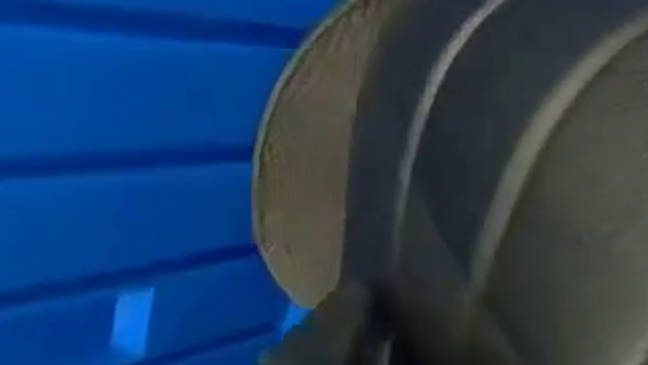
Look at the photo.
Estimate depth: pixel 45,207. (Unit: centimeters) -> about 13.0 centimeters
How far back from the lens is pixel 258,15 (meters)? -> about 0.147 meters
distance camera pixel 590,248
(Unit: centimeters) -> about 6.5 centimeters
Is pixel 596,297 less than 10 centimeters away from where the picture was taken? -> yes
